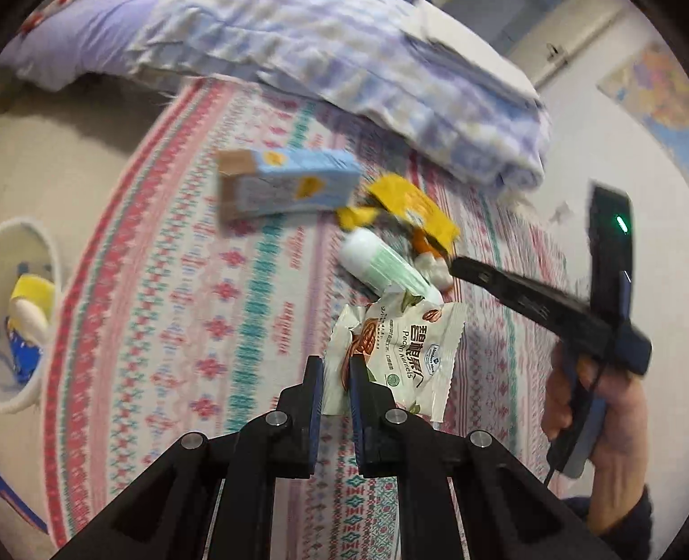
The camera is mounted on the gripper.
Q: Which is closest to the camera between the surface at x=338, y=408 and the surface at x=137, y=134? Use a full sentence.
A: Of the surface at x=338, y=408 and the surface at x=137, y=134, the shallower in depth is the surface at x=338, y=408.
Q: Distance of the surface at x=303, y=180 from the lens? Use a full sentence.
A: The picture puts the surface at x=303, y=180 at a depth of 8.1 inches.
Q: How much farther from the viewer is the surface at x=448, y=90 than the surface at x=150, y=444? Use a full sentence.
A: The depth gap between the surface at x=150, y=444 and the farther surface at x=448, y=90 is 5.7 inches.
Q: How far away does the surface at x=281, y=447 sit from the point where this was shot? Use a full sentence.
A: In camera coordinates, the surface at x=281, y=447 has a depth of 2.6 inches.
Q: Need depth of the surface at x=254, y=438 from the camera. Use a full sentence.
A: The camera sees the surface at x=254, y=438 at a depth of 2.6 inches.
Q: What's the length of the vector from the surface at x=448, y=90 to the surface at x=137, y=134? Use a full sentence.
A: Taking depth into account, the surface at x=448, y=90 and the surface at x=137, y=134 are 30.4 inches apart.
